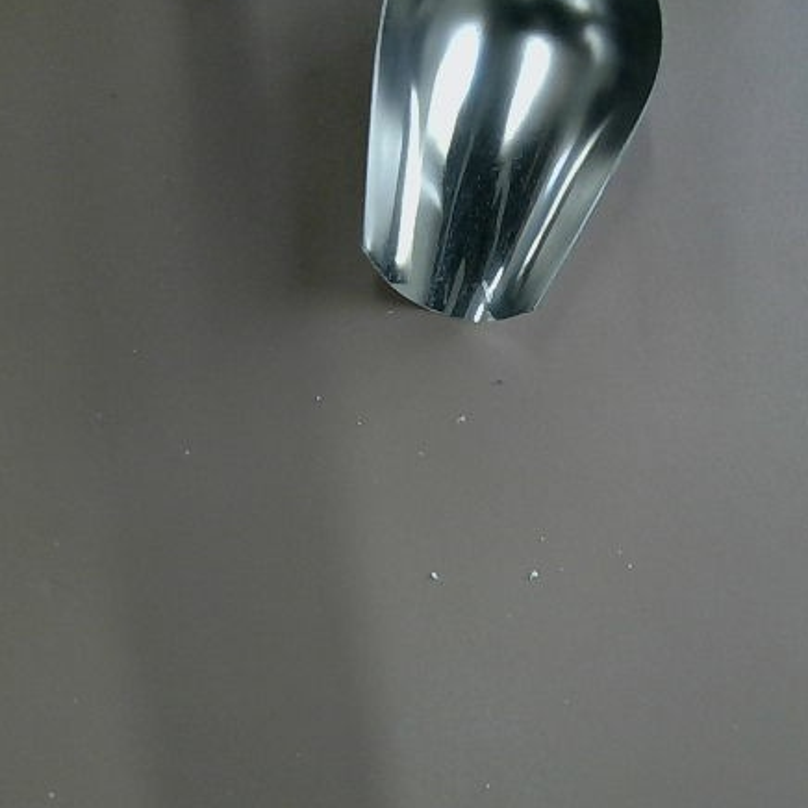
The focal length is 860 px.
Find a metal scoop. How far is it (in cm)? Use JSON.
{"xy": [516, 65], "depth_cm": 30.7}
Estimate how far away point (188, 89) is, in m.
0.327
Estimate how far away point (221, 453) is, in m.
0.334
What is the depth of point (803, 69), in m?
0.340
